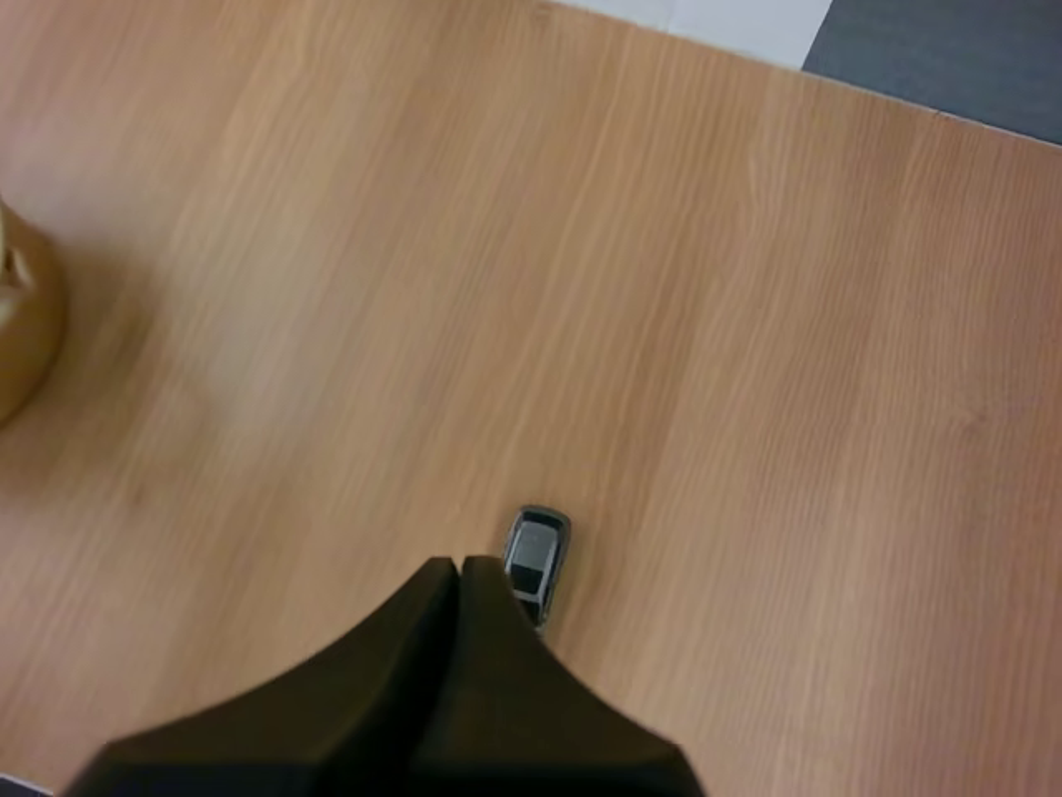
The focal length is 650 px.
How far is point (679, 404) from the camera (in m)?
0.308
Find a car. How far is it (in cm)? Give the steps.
Position in the image: (535, 553)
Edge pixels: (505, 556), (557, 572)
Span in pixels = √((557 − 505)² + (572 − 556)²) = 54 px
Physical span ≈ 2.3 cm
Distance from the camera = focal length × physical span ÷ span in pixels = 650 × 2.3 ÷ 54 = 27.7 cm
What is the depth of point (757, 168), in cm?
33.1
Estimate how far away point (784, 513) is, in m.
0.300
